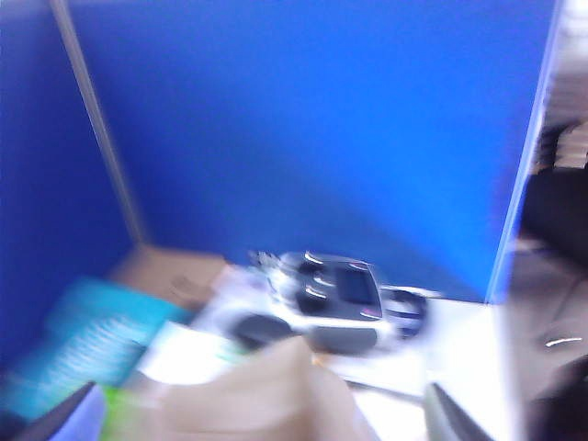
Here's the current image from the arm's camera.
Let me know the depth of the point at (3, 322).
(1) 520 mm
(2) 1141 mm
1
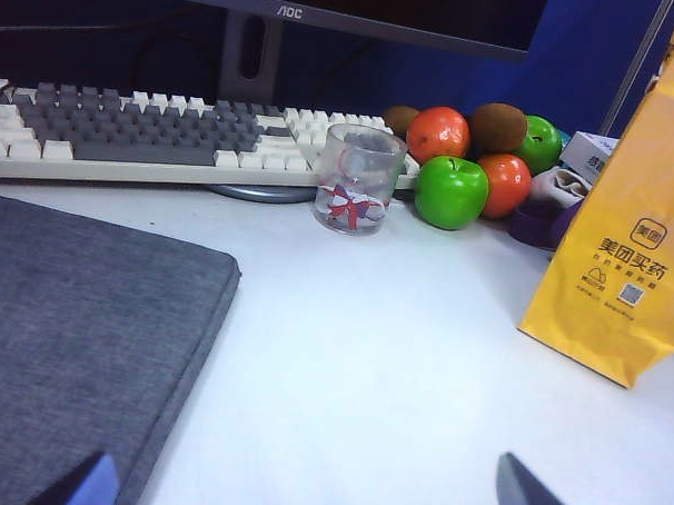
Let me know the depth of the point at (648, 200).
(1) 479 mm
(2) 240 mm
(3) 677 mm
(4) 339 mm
4
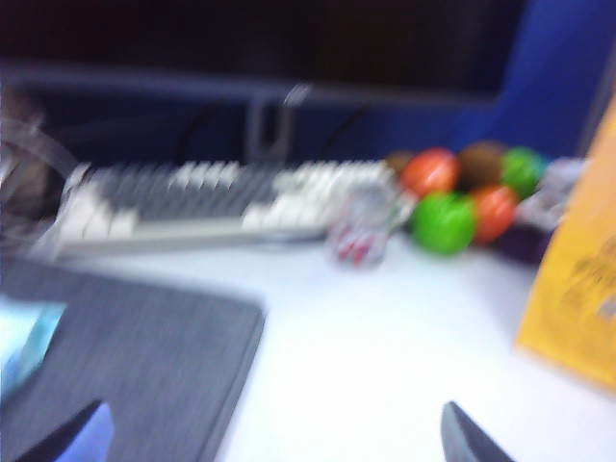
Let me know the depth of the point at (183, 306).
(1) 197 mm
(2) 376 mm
2
